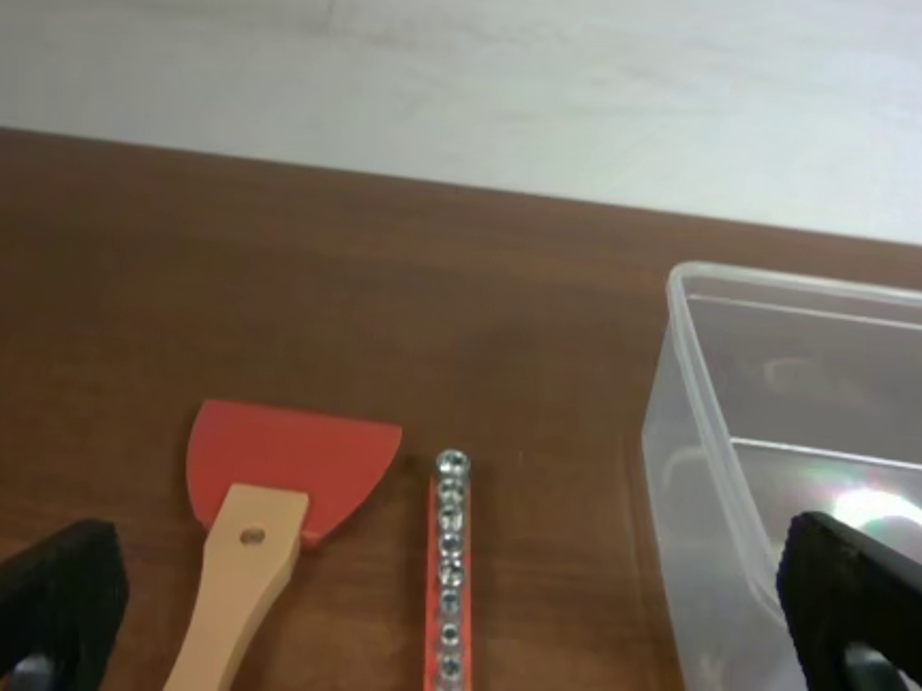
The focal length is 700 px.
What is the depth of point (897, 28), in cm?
53.1
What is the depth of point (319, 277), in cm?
47.2
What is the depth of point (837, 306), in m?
0.32
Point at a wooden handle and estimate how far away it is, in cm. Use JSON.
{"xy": [253, 538], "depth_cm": 27.6}
